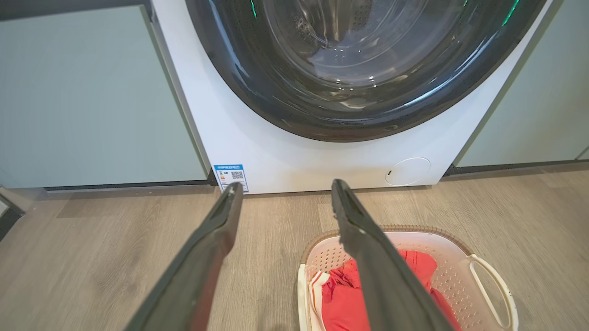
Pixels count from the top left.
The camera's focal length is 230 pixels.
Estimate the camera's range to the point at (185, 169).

Looks like 54.7 centimeters.

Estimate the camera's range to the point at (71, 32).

Looks like 31.5 centimeters.

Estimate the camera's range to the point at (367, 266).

Looks like 7.0 centimeters.

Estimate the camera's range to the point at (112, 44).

Looks like 33.3 centimeters.

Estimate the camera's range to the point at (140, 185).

Looks like 59.5 centimeters.

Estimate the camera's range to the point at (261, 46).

Looks like 34.4 centimeters.

